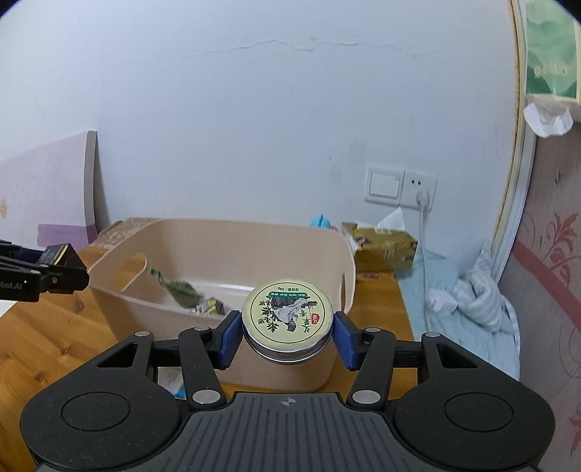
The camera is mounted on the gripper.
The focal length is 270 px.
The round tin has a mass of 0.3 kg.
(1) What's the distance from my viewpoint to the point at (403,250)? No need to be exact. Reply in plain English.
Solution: It's 48 centimeters away.
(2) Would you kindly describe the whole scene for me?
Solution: A black gripper holds a round tin with a picture on its lid in front of a large white bin on a wooden table. Behind the table is a pale wall with white sockets, and some pale cloth lies to the right. Another black device is partly visible at the left edge.
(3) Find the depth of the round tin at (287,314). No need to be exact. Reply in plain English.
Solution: Roughly 13 centimeters from the viewpoint.
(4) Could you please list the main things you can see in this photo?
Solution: Round tin, white bin, black gripper, wooden table, wall sockets
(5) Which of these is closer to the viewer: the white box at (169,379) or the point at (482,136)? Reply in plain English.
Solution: Closer: the white box at (169,379)
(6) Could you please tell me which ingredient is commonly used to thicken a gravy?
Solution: Flour or cornflour
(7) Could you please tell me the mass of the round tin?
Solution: The round tin has a mass of 0.3 kg.
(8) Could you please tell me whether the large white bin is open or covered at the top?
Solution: The large white bin is open at the top.
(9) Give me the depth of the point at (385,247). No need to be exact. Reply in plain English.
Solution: It's about 48 centimeters away.
